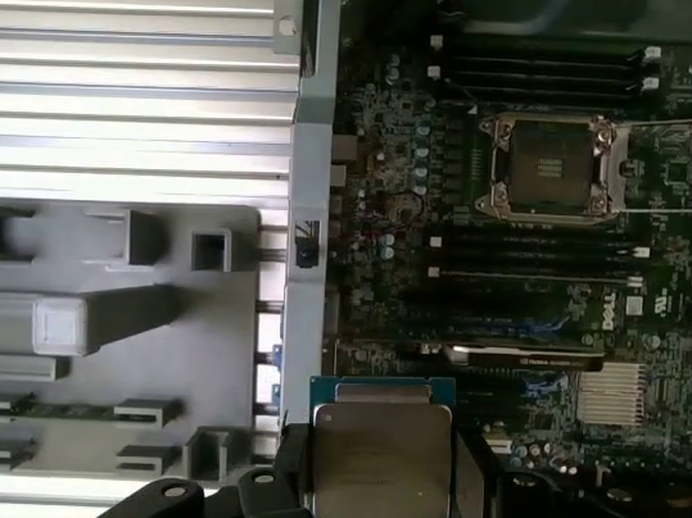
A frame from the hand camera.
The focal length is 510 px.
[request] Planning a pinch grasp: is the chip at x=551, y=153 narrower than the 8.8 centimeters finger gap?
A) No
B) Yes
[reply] B)
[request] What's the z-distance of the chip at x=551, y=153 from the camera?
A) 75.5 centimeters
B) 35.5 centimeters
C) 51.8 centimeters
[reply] B)
